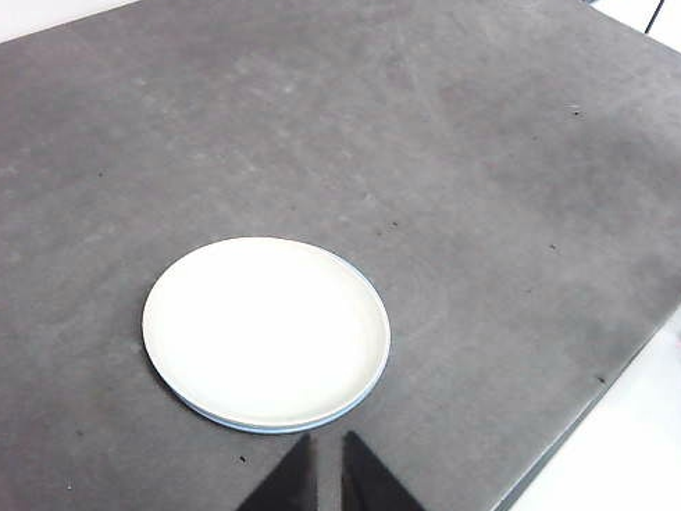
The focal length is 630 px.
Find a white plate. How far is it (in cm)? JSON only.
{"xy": [268, 331], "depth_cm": 55.2}
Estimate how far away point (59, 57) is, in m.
0.78
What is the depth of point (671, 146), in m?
0.80
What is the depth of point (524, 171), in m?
0.73
